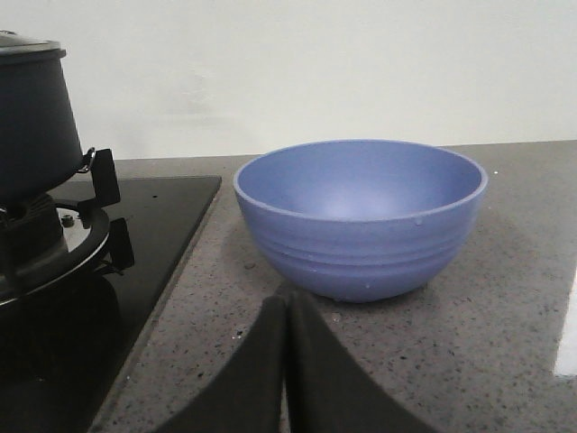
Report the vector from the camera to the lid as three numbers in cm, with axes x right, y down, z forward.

[-15.9, -9.1, 25.3]

